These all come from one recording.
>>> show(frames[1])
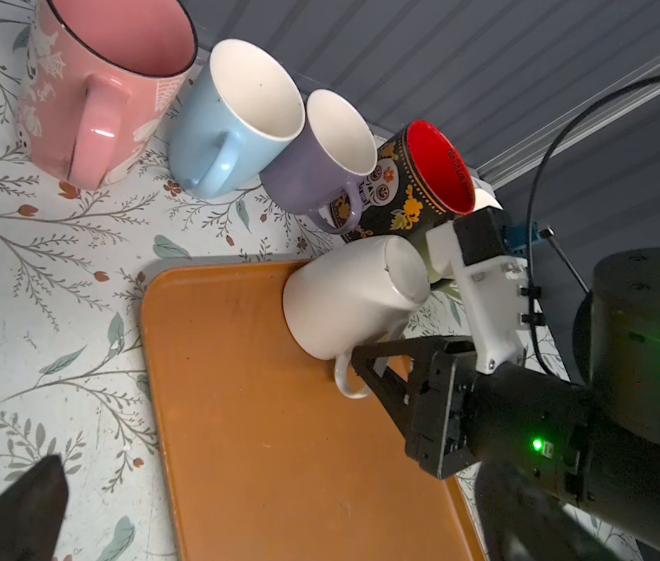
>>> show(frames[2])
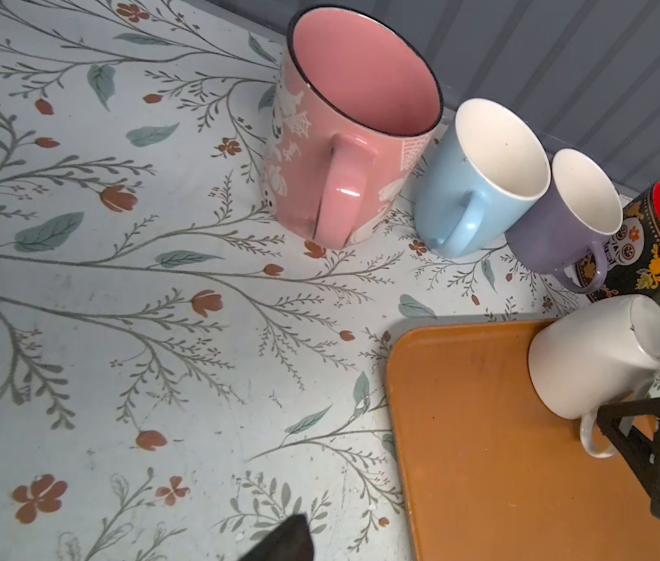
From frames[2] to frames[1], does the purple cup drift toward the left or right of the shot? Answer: left
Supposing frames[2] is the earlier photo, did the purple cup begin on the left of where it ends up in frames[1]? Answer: no
